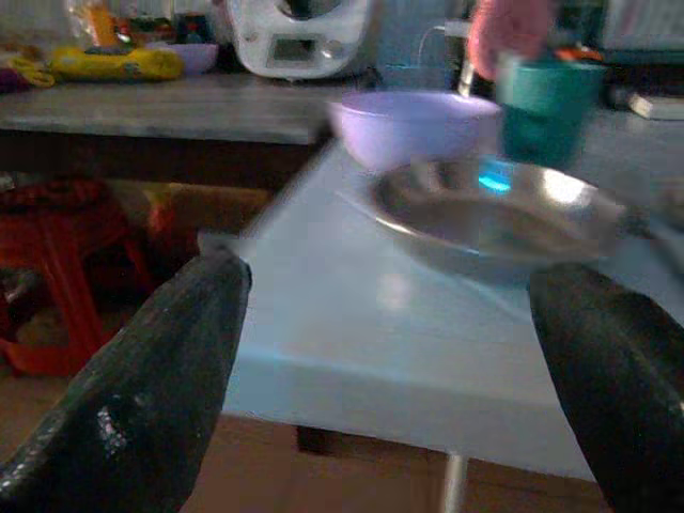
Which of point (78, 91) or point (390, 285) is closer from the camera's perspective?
point (390, 285)

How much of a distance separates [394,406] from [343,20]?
874 millimetres

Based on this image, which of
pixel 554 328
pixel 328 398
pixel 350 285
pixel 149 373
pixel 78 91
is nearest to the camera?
pixel 149 373

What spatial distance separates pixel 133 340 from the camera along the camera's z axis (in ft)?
0.208

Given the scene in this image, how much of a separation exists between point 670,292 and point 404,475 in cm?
80.1

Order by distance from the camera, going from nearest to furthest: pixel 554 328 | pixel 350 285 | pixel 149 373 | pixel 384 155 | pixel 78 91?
pixel 149 373, pixel 554 328, pixel 350 285, pixel 384 155, pixel 78 91

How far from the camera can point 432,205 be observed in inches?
11.92

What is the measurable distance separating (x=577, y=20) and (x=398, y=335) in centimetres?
77.7

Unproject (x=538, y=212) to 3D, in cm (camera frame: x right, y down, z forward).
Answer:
(13.9, -2.7, 30.1)

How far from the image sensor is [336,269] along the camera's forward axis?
243 millimetres

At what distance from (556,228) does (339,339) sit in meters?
0.179

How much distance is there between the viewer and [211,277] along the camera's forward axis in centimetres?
8.3

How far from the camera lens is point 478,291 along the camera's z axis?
22.3 centimetres

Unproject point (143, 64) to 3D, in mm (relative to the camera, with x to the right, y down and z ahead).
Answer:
(-407, -386, 888)

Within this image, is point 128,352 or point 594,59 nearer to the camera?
point 128,352

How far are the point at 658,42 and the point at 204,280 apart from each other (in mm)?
894

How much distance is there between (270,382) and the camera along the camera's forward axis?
0.582ft

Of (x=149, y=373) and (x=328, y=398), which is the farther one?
(x=328, y=398)

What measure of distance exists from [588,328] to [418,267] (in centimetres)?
16.7

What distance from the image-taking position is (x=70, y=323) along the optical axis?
0.971 metres

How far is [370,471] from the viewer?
895 mm

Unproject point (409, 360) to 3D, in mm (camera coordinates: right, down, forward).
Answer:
(29, 45, 176)

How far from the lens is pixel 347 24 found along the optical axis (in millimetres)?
863
